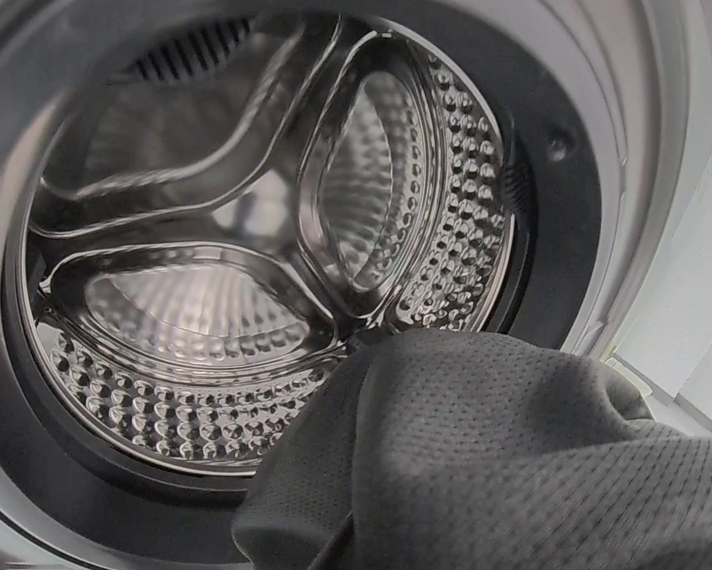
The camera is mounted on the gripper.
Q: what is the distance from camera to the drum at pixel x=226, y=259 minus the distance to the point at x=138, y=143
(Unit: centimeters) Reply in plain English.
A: The front-to-back separation from the point at x=138, y=143 back to the drum at pixel x=226, y=259 is 8.8 centimetres.
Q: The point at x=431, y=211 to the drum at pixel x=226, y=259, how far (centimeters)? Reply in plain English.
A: Measured point to point, the point at x=431, y=211 and the drum at pixel x=226, y=259 are 28.5 centimetres apart.
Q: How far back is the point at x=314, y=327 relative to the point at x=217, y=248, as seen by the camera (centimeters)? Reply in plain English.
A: Behind the point at x=217, y=248, at a greater camera distance, sits the point at x=314, y=327, by 11.4 centimetres.
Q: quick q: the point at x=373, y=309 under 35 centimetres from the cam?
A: nope
